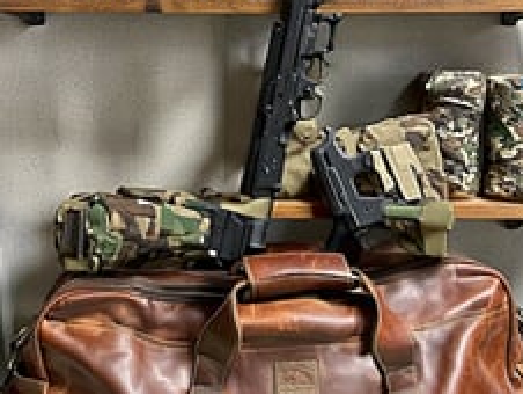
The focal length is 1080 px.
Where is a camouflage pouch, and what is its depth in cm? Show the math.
Position in the image: (156, 228)
Opposite edges: (56, 232), (267, 219)
Size in the image = √((267 - 56)² + (232 - 219)²) = 211 px
Actual size ≈ 23.2 cm
Depth = focal length × actual size / size in the image = 1080 × 23.2 / 211 = 118.7 cm
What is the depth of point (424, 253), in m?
1.19
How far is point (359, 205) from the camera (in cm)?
122.8
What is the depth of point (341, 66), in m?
1.40
